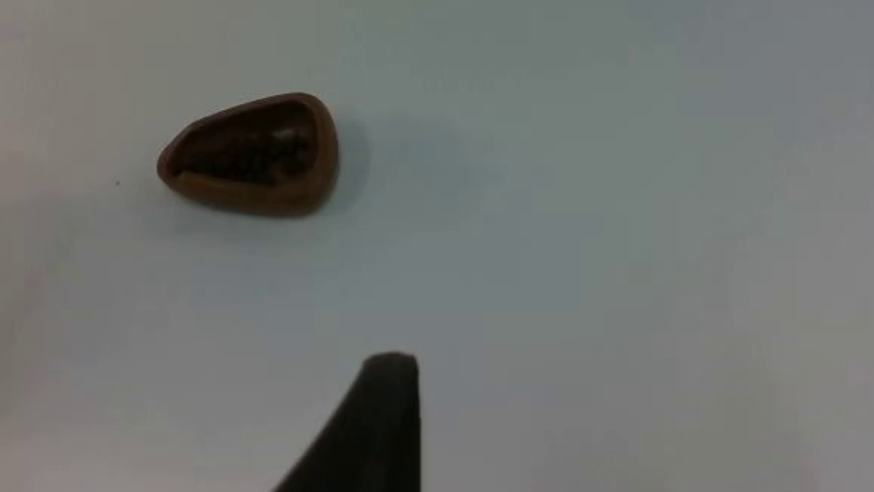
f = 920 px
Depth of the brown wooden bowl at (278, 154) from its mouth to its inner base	0.8in
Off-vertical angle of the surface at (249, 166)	71 degrees
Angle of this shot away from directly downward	35 degrees
